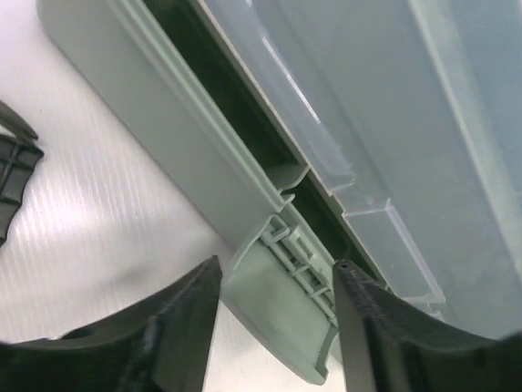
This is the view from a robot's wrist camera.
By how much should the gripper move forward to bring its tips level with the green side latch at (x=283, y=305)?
0.010 metres

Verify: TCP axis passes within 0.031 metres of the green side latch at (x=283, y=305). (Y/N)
N

